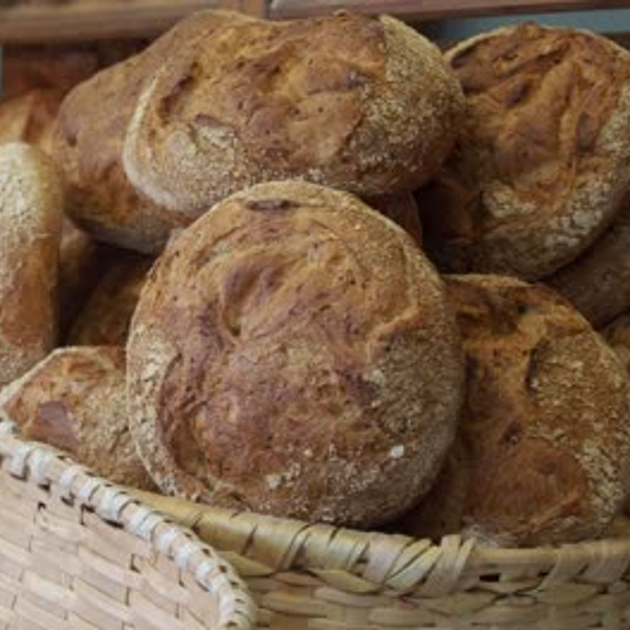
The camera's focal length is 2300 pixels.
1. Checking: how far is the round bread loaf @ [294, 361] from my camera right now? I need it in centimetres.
154.5 cm or so.
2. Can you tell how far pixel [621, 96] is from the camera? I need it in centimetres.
The camera is 172.1 cm from pixel [621, 96].
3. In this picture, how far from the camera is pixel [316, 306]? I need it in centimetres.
Roughly 155.2 cm from the viewpoint.
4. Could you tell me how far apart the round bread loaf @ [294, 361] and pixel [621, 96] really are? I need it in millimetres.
It's about 366 mm.
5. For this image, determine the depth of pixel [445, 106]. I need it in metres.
Close to 1.695 m.
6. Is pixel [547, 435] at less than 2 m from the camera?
Yes
